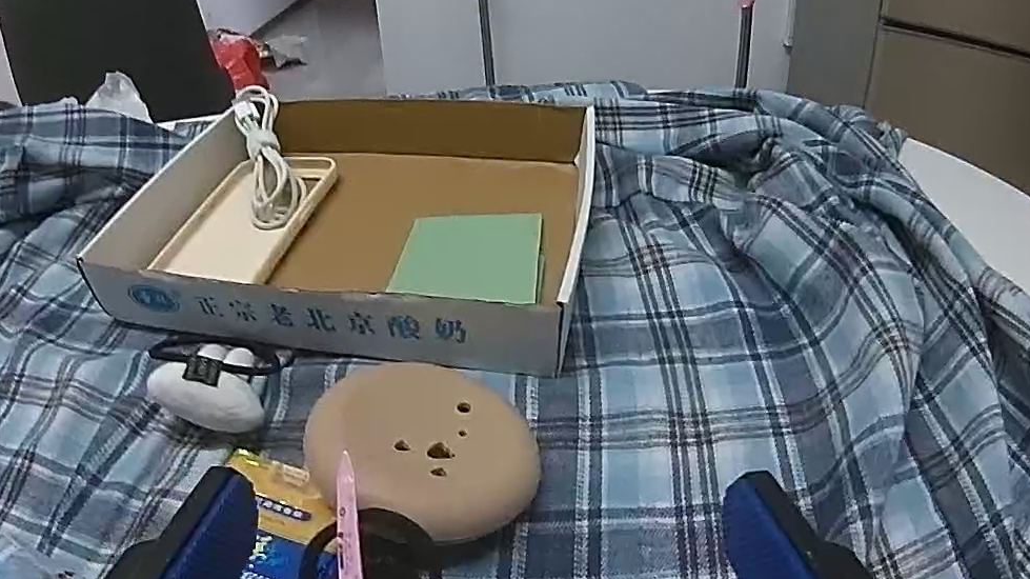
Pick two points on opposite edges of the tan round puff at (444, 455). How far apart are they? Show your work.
Physical span ≈ 8.2 cm
Edge pixels: (319, 400), (534, 495)
Span in pixels = √((534 - 319)² + (495 - 400)²) = 235 px
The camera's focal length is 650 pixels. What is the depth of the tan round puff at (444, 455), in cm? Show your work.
Depth = focal length × physical span / span in pixels = 650 × 8.2 / 235 = 22.7 cm
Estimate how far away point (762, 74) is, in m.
1.341
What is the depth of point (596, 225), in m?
0.344
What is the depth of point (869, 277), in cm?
24.4
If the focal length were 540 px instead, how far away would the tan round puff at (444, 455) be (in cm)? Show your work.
Depth = focal length × physical span / span in pixels = 540 × 8.2 / 235 = 18.8 cm
